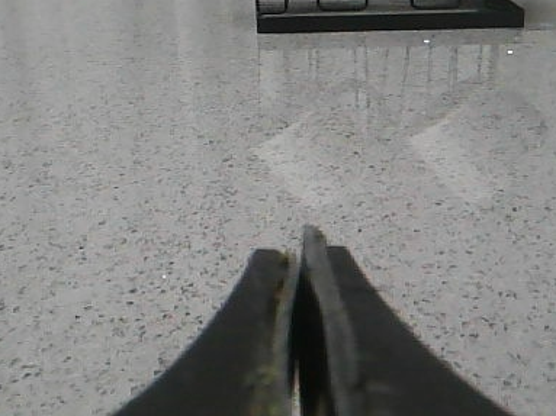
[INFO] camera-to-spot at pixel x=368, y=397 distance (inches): 2.9
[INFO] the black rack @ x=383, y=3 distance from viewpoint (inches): 26.0
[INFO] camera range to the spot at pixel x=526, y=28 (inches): 23.0
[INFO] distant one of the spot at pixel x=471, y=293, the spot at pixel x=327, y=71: spot at pixel x=327, y=71
